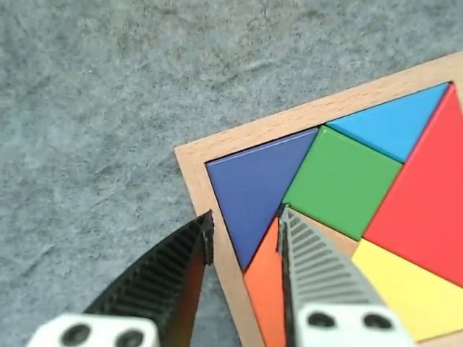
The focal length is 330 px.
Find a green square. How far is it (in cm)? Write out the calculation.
Position in the image: (339, 180)
Endpoints: (302, 162), (380, 202)
Apparent size = sqrt((380 - 302)^2 + (202 - 162)^2) = 88 px
Real size: about 3.4 cm
Depth = focal length * real size / apparent size = 330 * 3.4 / 88 = 12.8 cm
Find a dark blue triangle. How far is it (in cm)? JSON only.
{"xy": [252, 180], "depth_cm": 13.2}
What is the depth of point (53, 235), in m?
0.149
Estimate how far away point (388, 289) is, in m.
0.134
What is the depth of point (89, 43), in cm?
13.9
